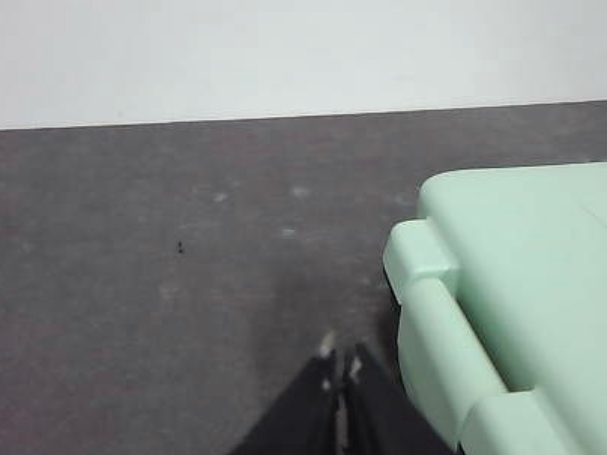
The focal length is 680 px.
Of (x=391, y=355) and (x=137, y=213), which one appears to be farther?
(x=137, y=213)

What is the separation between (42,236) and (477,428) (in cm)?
36.4

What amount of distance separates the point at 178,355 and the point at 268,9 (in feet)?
1.365

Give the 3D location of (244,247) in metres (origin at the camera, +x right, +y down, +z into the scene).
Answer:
(-0.040, 0.013, 0.467)

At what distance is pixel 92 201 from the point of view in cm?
53.4

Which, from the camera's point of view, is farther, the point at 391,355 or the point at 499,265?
the point at 391,355

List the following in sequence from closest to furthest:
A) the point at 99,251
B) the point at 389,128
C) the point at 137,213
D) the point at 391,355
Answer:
the point at 391,355 < the point at 99,251 < the point at 137,213 < the point at 389,128

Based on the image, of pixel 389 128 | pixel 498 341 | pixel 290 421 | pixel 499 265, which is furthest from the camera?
pixel 389 128

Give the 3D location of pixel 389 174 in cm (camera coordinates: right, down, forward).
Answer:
(7.4, -4.5, 57.7)

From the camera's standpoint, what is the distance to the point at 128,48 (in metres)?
0.670

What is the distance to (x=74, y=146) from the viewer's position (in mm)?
645

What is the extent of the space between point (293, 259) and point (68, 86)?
0.356 metres

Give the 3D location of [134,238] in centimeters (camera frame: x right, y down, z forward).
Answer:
(-11.7, 0.7, 48.2)

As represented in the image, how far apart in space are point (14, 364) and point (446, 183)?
24.0 cm

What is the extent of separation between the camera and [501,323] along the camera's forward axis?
250 mm

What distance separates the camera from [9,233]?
0.490m

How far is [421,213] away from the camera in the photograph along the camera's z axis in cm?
34.1

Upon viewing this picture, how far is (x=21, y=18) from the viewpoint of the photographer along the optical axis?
0.645 metres

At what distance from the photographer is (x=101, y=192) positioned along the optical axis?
0.549 metres

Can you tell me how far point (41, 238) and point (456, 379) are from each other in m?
0.343

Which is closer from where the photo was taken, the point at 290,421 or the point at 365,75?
the point at 290,421

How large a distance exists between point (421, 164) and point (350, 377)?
0.508 m

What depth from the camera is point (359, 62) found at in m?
0.707
